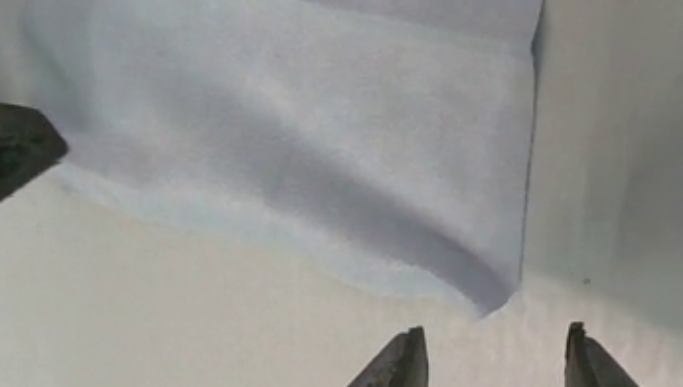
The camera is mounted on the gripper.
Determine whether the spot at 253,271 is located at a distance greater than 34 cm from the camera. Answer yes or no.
no
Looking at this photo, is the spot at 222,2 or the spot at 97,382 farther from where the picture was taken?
spot at 97,382
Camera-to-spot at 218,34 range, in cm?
19.8
